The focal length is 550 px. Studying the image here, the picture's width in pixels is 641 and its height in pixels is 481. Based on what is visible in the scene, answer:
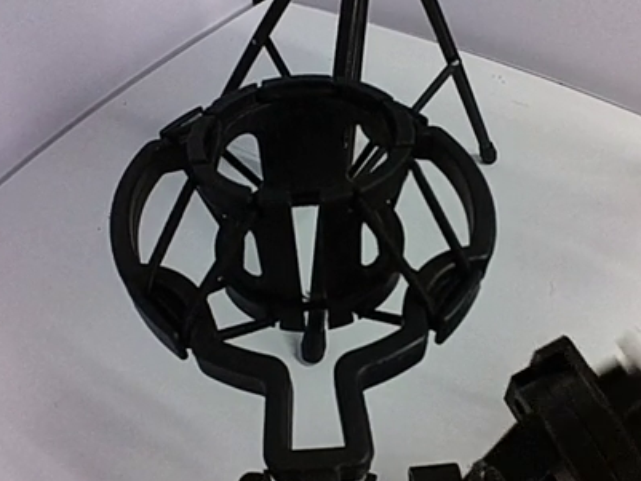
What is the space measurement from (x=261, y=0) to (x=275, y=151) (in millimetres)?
852

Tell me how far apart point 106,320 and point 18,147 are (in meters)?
0.287

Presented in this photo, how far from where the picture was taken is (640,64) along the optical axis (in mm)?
664

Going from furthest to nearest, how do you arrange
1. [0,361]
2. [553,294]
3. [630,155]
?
[630,155], [553,294], [0,361]

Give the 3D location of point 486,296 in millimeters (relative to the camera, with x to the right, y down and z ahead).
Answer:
(142, 49, 453)

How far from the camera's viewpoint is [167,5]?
70.6 cm

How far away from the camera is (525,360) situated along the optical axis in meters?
0.409

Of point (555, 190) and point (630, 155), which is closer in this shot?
point (555, 190)

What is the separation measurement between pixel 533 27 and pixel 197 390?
26.32 inches

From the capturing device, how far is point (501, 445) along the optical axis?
175 millimetres

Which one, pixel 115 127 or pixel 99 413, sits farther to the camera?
pixel 115 127

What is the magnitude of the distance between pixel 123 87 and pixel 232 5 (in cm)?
27.0

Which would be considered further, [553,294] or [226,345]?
[553,294]

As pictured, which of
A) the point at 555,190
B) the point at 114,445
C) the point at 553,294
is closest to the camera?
the point at 114,445

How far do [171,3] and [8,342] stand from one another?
0.523 metres

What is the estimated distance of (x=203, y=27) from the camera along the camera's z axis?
800mm

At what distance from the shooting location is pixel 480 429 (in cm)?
37.0

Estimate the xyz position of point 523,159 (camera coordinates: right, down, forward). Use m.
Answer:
(0.230, -0.092, 0.585)

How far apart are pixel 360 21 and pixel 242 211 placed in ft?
0.854

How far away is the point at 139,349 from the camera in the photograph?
411 mm

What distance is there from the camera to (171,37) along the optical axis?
0.746 m

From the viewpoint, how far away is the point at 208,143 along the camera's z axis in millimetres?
133

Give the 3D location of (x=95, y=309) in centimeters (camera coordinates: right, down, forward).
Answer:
(-19.1, 5.9, 43.5)
